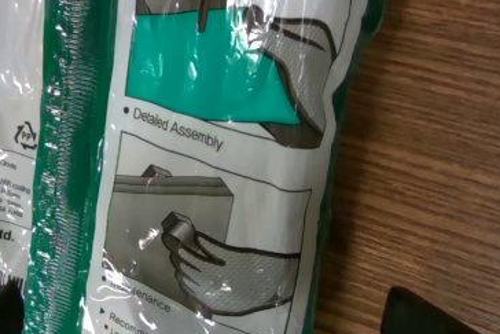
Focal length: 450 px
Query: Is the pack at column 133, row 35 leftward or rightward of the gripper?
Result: left
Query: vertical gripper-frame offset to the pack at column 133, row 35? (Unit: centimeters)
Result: up: 5.2
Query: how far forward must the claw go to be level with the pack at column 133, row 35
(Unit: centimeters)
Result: 3.0
